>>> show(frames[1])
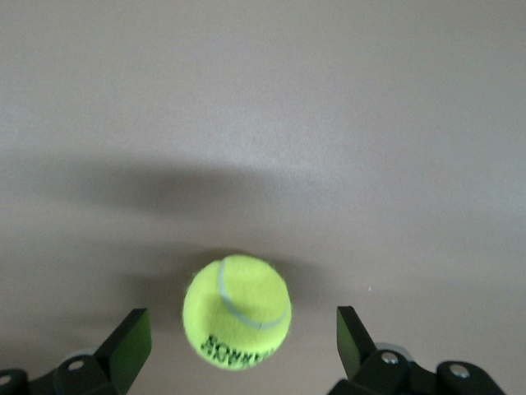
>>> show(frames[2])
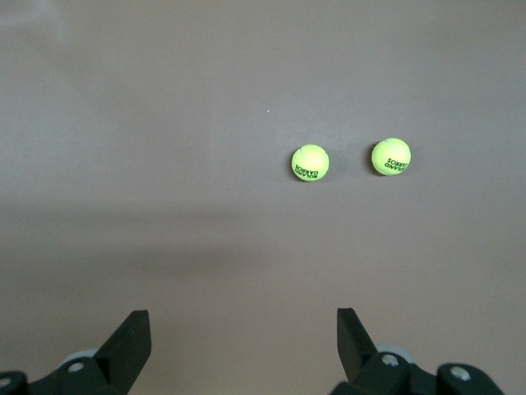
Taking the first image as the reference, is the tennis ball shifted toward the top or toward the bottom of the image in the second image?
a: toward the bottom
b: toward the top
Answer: b
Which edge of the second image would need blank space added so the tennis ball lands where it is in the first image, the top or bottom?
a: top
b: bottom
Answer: a
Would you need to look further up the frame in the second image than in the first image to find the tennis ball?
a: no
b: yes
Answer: b
